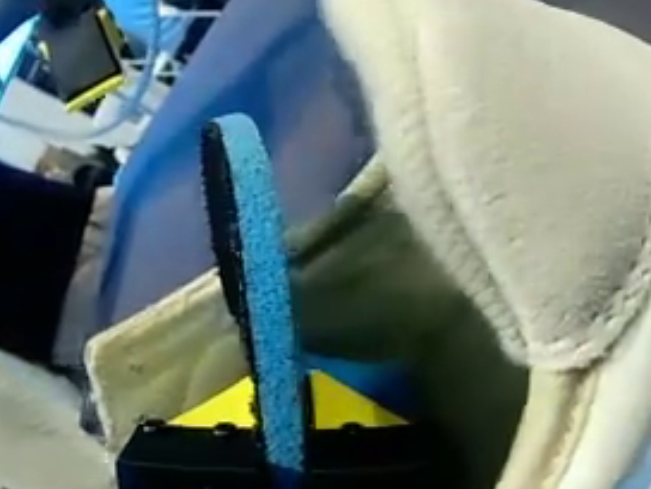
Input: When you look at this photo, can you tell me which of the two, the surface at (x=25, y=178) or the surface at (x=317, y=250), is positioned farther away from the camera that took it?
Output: the surface at (x=25, y=178)
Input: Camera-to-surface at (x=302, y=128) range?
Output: 33.7cm
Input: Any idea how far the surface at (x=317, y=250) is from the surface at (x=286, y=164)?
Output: 23.8cm
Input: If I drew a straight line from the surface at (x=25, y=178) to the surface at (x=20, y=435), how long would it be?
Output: 90.2cm
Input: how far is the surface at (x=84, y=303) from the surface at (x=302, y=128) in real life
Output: 62.3cm
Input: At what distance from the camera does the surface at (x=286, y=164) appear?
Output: 33.8cm
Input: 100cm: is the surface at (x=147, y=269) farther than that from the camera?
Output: no
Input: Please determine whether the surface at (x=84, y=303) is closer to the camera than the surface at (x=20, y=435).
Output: no
